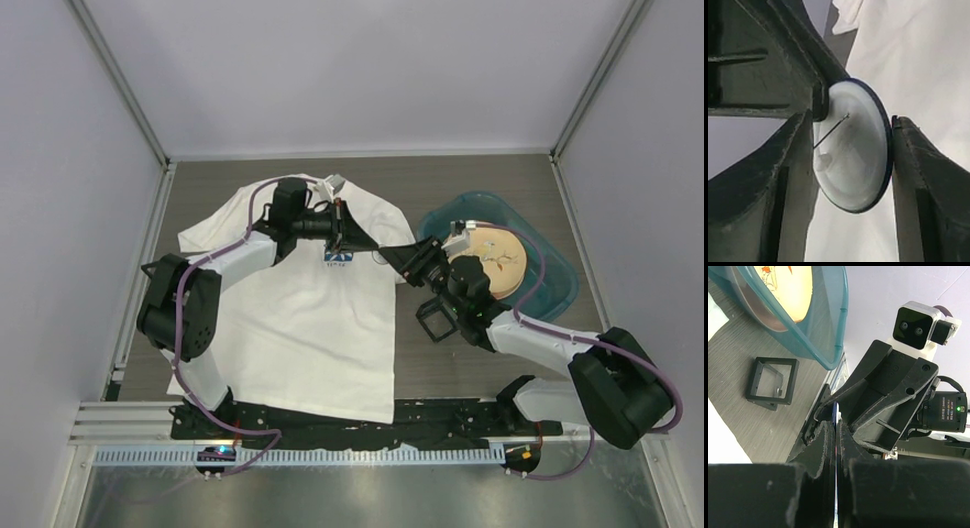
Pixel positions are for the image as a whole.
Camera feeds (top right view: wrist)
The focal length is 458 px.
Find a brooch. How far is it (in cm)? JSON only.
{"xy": [857, 153], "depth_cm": 14.6}
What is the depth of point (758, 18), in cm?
17.4
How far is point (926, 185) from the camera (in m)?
0.087
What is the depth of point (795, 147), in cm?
11.2
